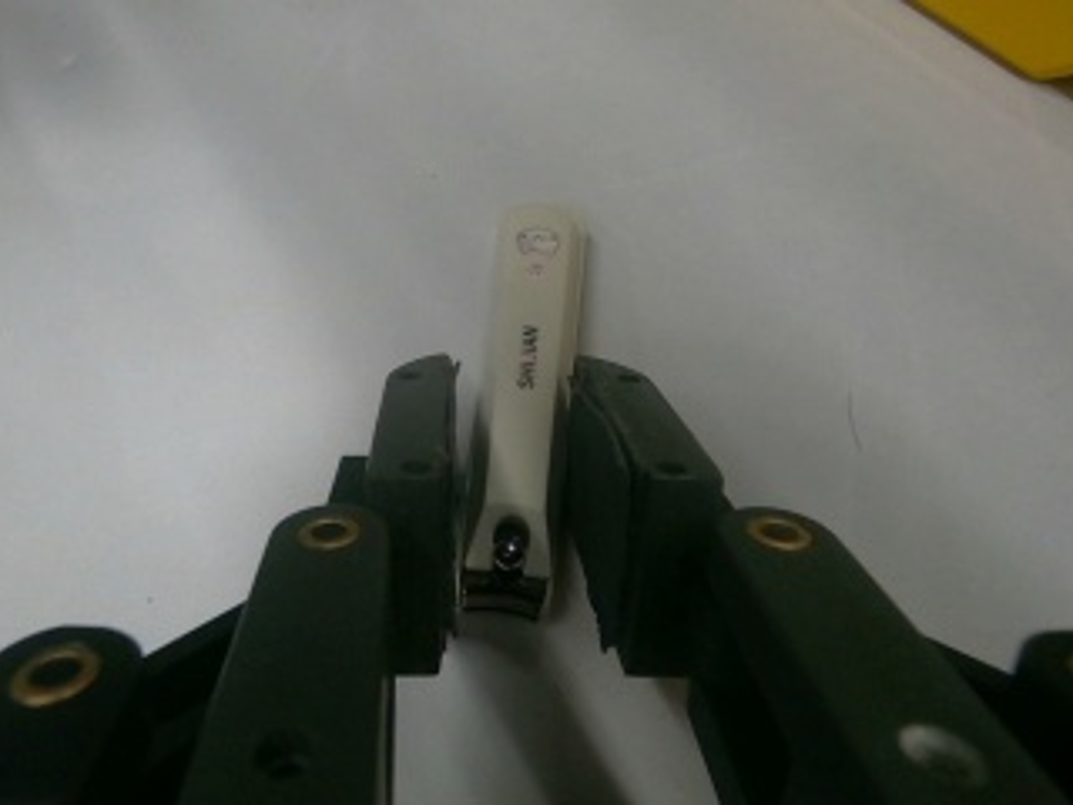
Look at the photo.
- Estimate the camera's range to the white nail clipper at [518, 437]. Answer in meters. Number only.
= 0.093
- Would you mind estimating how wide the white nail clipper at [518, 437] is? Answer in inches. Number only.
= 0.4
